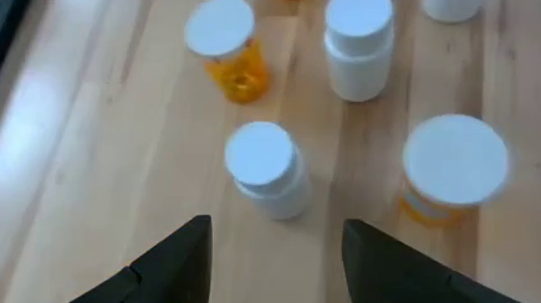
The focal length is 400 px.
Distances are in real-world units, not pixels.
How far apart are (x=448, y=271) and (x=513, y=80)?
24.2 centimetres

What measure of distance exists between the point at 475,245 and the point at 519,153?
0.209 feet

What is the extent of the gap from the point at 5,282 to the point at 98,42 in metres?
0.215

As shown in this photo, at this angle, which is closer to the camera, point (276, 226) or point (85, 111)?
point (276, 226)

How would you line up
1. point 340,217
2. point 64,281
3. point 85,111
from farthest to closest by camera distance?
point 85,111 → point 64,281 → point 340,217

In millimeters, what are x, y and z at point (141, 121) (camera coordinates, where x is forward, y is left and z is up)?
(318, 104, 24)

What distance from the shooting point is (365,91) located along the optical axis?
273 millimetres

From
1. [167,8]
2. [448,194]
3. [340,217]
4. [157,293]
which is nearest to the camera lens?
[157,293]

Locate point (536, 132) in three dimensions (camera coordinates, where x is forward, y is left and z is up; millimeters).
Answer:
(255, -162, 11)

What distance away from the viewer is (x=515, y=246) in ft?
0.764

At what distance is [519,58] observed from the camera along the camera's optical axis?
0.275 m

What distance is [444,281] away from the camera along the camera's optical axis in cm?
7.0

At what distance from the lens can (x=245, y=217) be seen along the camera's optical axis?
0.271m

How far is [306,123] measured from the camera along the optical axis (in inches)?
11.35

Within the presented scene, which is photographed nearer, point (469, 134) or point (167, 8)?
point (469, 134)

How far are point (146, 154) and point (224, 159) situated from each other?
0.064 metres

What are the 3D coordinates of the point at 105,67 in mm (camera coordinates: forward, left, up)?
(347, 145, 73)

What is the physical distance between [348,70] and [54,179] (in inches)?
9.52

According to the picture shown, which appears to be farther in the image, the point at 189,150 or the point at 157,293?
the point at 189,150

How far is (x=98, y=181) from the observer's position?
0.305 meters

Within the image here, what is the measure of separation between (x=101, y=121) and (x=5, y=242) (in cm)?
12.2

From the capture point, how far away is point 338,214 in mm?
259

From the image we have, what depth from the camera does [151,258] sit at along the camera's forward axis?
7.9 cm
